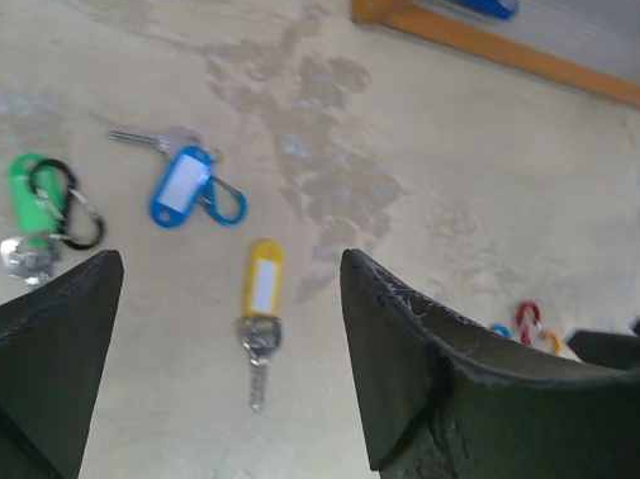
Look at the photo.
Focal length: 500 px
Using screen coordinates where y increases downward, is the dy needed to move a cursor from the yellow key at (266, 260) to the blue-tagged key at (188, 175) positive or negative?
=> negative
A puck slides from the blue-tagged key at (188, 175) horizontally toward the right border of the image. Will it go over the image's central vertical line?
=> yes
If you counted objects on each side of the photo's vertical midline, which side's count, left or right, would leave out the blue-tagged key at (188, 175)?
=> right
